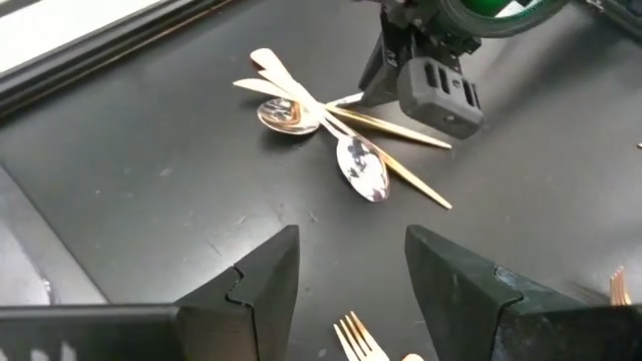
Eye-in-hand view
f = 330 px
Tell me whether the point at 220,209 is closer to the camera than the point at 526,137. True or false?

true

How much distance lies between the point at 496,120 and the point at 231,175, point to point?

29.0cm

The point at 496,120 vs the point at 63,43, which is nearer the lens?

the point at 63,43

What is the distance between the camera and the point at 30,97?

27.9cm

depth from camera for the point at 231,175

28.3cm

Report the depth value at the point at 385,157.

31.3cm

